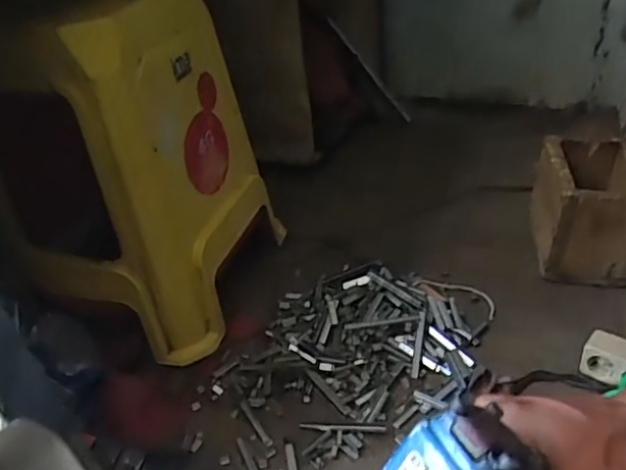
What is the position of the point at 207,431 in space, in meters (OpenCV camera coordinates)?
(-0.139, 0.259, 0.753)

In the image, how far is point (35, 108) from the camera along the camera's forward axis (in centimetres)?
68.3

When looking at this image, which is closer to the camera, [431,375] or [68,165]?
[68,165]

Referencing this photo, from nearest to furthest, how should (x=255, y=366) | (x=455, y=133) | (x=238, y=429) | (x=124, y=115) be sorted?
1. (x=124, y=115)
2. (x=238, y=429)
3. (x=255, y=366)
4. (x=455, y=133)

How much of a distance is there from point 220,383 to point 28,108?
434 millimetres

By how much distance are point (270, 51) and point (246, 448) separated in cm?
61.8

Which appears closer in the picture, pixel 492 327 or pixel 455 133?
pixel 492 327

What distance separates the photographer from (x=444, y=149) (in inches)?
56.19

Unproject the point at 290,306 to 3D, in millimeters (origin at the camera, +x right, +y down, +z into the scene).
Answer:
(-36, 114, 917)

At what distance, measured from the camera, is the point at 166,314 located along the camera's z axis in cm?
80.2

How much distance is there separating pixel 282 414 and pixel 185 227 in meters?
0.284

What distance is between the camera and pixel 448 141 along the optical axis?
142.0 centimetres

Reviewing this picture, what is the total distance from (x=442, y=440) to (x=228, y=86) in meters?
0.704

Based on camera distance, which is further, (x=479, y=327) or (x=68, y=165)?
(x=479, y=327)

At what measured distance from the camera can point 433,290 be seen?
927 millimetres

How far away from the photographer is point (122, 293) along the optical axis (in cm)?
78.4

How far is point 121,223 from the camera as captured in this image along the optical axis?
738 millimetres

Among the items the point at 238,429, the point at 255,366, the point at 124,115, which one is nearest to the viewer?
the point at 124,115

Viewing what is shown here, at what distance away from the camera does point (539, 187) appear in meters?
1.026

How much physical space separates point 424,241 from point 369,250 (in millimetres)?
105

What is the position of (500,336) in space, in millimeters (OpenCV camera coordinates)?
(280, 153, 864)

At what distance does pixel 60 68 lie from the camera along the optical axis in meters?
0.639

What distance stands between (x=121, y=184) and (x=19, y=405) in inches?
11.46
